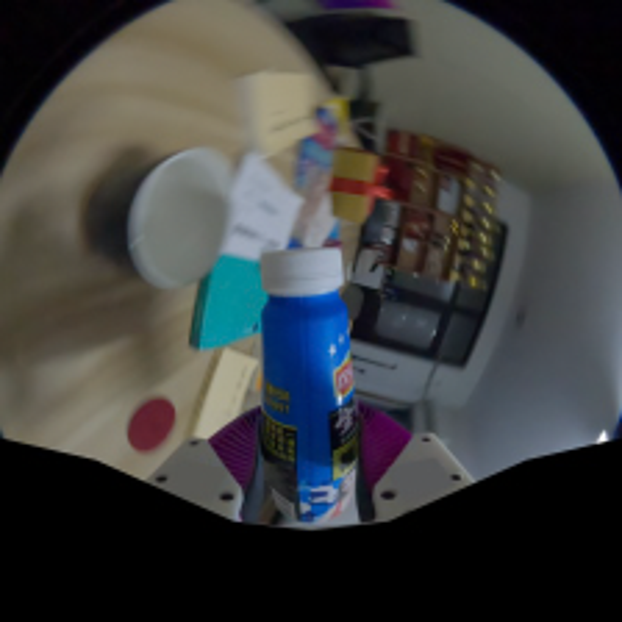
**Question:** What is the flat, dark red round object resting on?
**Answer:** It is resting on the pale wooden surface.

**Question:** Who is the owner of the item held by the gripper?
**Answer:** The photo does not show who owns it, so I cannot tell.

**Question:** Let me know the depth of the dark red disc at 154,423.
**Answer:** 0.8ft

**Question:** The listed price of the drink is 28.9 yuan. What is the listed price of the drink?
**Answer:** 28.9 yuan.

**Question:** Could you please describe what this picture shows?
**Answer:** The picture shows a gripper holding a blue bottle with a white cap, with a white round container, some boxes and other items on a pale wooden surface in the background.

